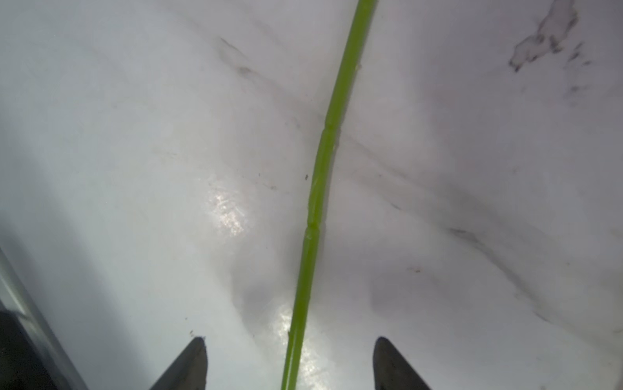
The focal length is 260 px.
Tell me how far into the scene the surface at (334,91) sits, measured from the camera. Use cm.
About 9.8 cm from the camera.

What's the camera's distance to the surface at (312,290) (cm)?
The depth is 10.9 cm.

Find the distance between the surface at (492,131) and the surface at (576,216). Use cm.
Close to 4.1 cm.

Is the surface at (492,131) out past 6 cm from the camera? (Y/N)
Y

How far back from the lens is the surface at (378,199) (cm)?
About 10.3 cm.

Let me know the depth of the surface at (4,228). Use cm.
11.2 cm, roughly.

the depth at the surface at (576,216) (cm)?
10.0 cm.

